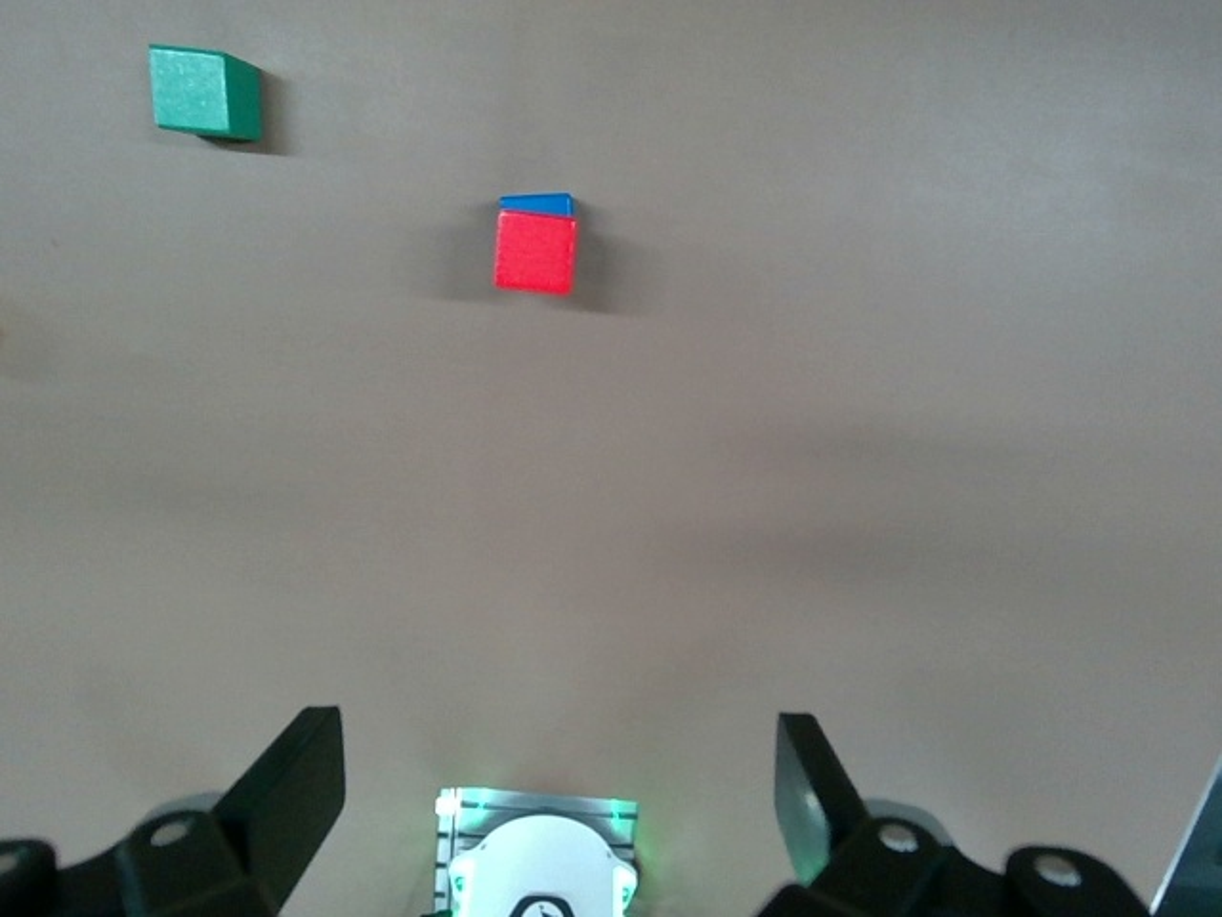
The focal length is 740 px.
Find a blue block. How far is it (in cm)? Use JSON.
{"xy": [558, 205], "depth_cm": 51.1}
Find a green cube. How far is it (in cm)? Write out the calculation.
Pixel: (205, 90)
Endpoints: (200, 134), (209, 51)
Apparent span = √((209 − 200)² + (134 − 51)²) = 83 px
Physical span ≈ 5.2 cm
Distance = focal length × physical span ÷ apparent span = 740 × 5.2 ÷ 83 = 46.4 cm
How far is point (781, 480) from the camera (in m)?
0.629
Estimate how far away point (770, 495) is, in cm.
63.3
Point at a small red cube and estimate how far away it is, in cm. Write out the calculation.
Pixel: (537, 243)
Endpoints: (531, 292), (539, 214)
Apparent span = √((539 − 531)² + (292 − 214)²) = 78 px
Physical span ≈ 5.0 cm
Distance = focal length × physical span ÷ apparent span = 740 × 5.0 ÷ 78 = 47.4 cm
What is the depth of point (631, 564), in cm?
64.9
